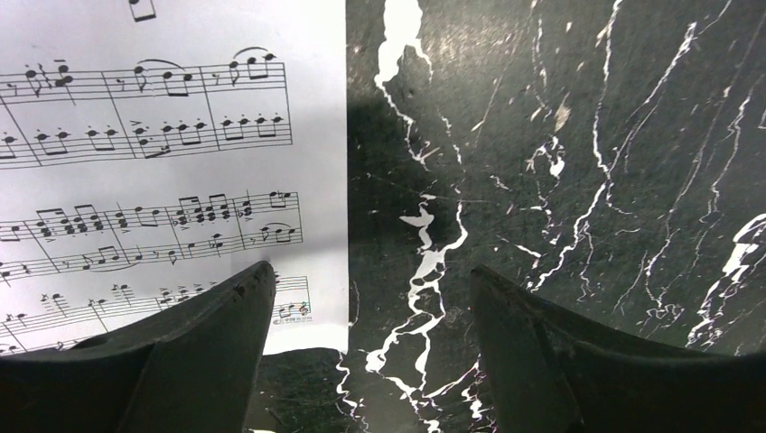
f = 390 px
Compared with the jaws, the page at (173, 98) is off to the left.
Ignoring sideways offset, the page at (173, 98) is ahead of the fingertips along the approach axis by 0.9 cm.
